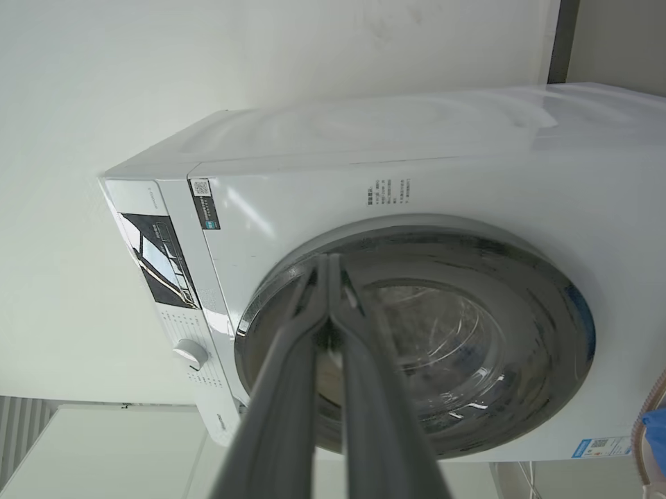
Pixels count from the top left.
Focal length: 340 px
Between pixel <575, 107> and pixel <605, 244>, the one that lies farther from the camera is pixel <575, 107>.
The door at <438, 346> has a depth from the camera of 57.1 cm.
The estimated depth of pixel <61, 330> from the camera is 137.9 cm.
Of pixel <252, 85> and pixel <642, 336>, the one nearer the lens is pixel <642, 336>.
